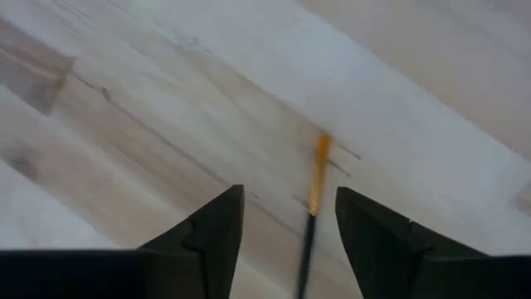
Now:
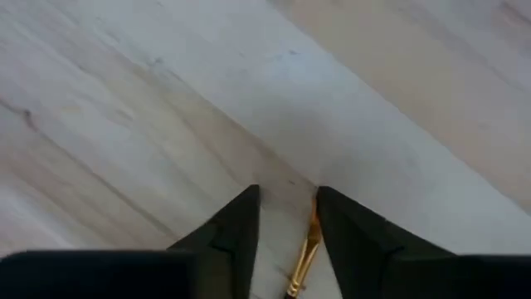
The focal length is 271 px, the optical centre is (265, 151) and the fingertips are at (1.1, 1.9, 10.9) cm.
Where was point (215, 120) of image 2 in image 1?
[242, 85]
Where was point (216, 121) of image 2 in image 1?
[243, 87]
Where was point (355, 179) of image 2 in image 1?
[361, 128]
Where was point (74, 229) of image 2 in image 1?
[159, 187]
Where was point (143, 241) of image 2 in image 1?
[208, 193]
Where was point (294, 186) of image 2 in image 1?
[309, 134]
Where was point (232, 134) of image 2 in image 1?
[258, 97]
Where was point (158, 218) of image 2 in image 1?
[214, 171]
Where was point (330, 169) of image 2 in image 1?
[340, 116]
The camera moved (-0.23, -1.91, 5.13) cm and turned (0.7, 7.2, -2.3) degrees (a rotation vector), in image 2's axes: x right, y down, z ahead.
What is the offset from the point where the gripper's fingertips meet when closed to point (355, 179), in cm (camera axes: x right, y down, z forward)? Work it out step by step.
Same point in image 1: (361, 128)
Lens distortion: small
Without the rotation = (361, 128) rotated by (-0.7, -7.2, 2.3) degrees = (325, 135)
Shift in y = 135 - 179 = -44 px
Pixels from centre = 135 - 151 = -16 px
Depth = (focal length * move down - pixels from centre * move ahead) / shift = (271 * (-1.91) - (-16) * 5.13) / (-44) = (-517.61 - (-82.08)) / (-44) = -435.53 / (-44) = 9.9 cm
Right of the camera = (x - centre x) * depth / focal length = (355 - 265) * 9.9 / 271 = 3.3 cm
Down from the camera = (y - centre y) * depth / focal length = (179 - 151) * 9.9 / 271 = 1.0 cm
Offset = (right, down, depth) - fingertips = (3.3, 1.0, 9.9) - (1.1, 1.9, 10.9) = (2.2, -0.9, -1.0) cm
Would closing now pinch that exact spot? maybe
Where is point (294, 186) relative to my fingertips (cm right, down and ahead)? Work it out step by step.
Same point in image 1: (309, 134)
Lens distortion: small
Without the rotation = (309, 134) rotated by (-0.7, -7.2, 2.3) degrees = (275, 139)
Shift in y = 139 - 186 = -47 px
Pixels from centre = 139 - 151 = -12 px
Depth = (focal length * move down - pixels from centre * move ahead) / shift = (271 * (-1.91) - (-12) * 5.13) / (-47) = (-517.61 - (-61.56)) / (-47) = -456.05 / (-47) = 9.7 cm
Right of the camera = (x - centre x) * depth / focal length = (294 - 265) * 9.7 / 271 = 1.0 cm
Down from the camera = (y - centre y) * depth / focal length = (186 - 151) * 9.7 / 271 = 1.3 cm
Offset = (right, down, depth) - fingertips = (1.0, 1.3, 9.7) - (1.1, 1.9, 10.9) = (-0.1, -0.6, -1.2) cm
Would closing now pinch that exact spot? yes
